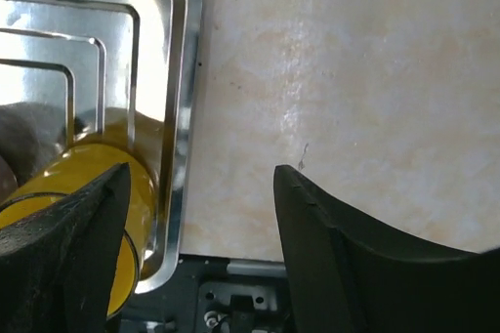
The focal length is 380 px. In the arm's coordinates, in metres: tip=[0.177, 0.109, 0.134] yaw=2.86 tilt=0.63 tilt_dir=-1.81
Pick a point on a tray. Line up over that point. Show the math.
Tray: at (185, 57)
Going straight down, the gripper lands at: (209, 103)
Offset right in the image ≈ -0.016 m
Offset up in the image ≈ 0.034 m
Image right, in the arm's axes = (cos(yaw), sin(yaw)) = (cos(2.86), sin(2.86)) = (-0.961, 0.278)
Image up, in the arm's axes = (-sin(yaw), cos(yaw)) = (-0.278, -0.961)
Move = offset right · image right + offset up · image up = -0.016 · (-0.961, 0.278) + 0.034 · (-0.278, -0.961) = (0.006, -0.037) m
Goal = tip + move = (0.177, 0.109) + (0.006, -0.037) = (0.183, 0.072) m
Distance to move = √(0.006² + (-0.037)²) = 0.037 m
Already lined up (within 0.02 m)? 0.037 ≥ 0.02, so no
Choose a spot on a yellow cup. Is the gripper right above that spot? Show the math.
Yellow cup: at (80, 162)
Going straight down, the gripper lands at: (209, 103)
Offset right in the image ≈ -0.080 m
Offset up in the image ≈ -0.030 m
Image right, in the arm's axes = (cos(yaw), sin(yaw)) = (cos(2.86), sin(2.86)) = (-0.961, 0.278)
Image up, in the arm's axes = (-sin(yaw), cos(yaw)) = (-0.278, -0.961)
Move = offset right · image right + offset up · image up = -0.080 · (-0.961, 0.278) + (-0.030) · (-0.278, -0.961) = (0.085, 0.007) m
Goal = tip + move = (0.177, 0.109) + (0.085, 0.007) = (0.262, 0.116) m
Distance to move = √(0.085² + 0.007²) = 0.085 m
Lined up (within 0.02 m)? 0.085 ≥ 0.02, so no
